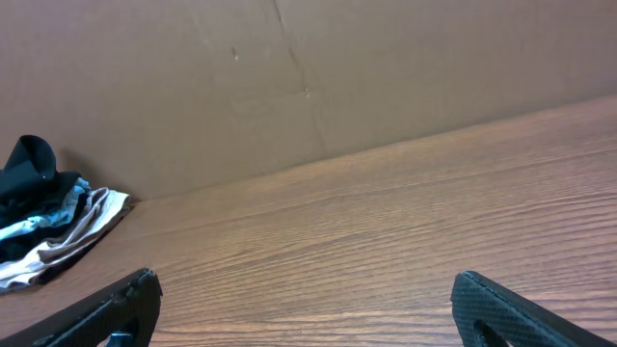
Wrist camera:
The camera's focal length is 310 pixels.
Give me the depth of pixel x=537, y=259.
~290mm

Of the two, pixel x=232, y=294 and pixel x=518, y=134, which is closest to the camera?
pixel x=232, y=294

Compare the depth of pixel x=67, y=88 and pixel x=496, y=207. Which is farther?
pixel x=67, y=88

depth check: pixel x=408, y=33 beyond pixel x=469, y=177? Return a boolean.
true

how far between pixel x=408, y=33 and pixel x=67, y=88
~679mm

